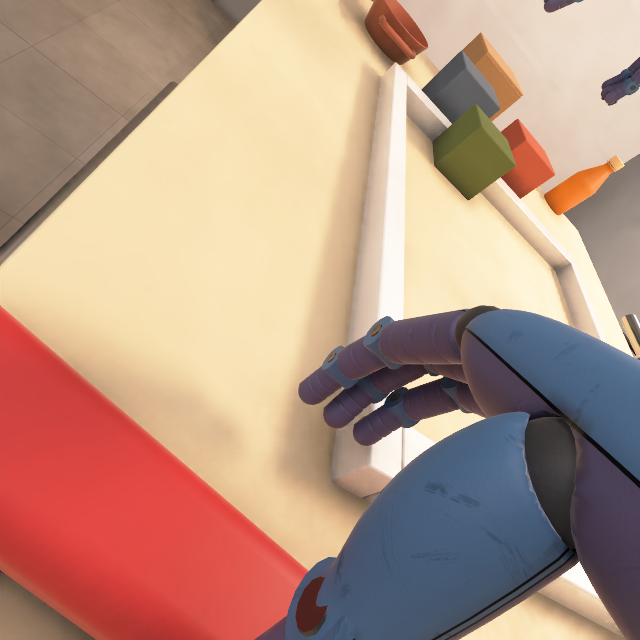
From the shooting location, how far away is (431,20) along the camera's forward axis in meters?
1.867

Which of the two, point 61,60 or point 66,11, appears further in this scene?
point 66,11

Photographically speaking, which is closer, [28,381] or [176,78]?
[28,381]

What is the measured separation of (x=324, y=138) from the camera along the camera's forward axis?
457mm

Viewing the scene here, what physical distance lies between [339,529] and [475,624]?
0.168 metres

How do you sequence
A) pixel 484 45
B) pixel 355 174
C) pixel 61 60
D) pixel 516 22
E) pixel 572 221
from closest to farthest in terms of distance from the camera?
pixel 355 174 < pixel 484 45 < pixel 61 60 < pixel 516 22 < pixel 572 221

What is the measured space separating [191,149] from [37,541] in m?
0.252

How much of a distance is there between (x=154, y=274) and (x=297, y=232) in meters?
0.134

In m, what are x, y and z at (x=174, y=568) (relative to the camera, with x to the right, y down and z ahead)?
(-0.046, 0.078, 0.145)

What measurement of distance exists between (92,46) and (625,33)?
2.036 m

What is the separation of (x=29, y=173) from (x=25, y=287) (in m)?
1.323

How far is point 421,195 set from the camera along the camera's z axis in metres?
0.565

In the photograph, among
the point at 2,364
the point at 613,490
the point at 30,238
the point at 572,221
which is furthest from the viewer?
the point at 572,221

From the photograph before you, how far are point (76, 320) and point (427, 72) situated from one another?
37.49 inches

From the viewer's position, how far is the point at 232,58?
1.340 ft

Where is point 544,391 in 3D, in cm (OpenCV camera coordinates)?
(4.3, 1.4, 8.8)

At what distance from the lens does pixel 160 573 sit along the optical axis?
5.57 inches

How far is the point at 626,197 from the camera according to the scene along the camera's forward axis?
95.05 inches

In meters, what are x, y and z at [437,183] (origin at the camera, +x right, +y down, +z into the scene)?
(0.161, -0.186, 0.631)

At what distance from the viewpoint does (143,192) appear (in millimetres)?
261

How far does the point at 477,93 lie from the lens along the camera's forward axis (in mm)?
725

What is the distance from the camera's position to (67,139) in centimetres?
140.6
